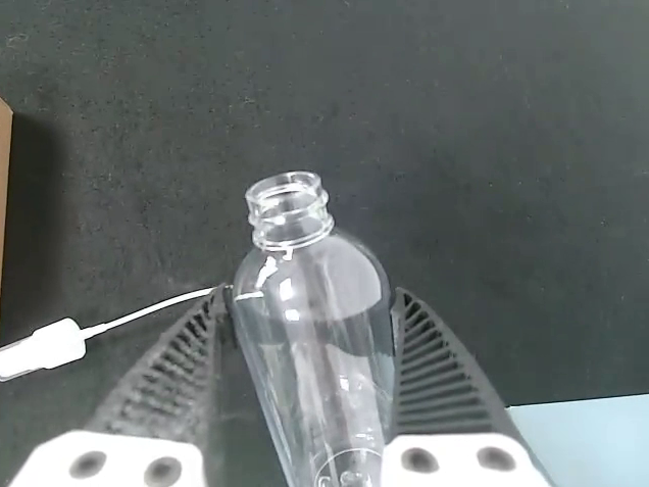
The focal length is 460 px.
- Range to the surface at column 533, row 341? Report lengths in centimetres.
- 27.4cm
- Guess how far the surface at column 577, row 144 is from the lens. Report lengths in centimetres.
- 30.4cm
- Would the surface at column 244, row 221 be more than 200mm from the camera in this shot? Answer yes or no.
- yes
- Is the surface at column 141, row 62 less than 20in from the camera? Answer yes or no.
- yes
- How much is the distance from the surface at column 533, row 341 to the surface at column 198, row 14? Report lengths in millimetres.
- 298mm
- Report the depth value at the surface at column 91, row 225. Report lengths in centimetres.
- 27.4cm
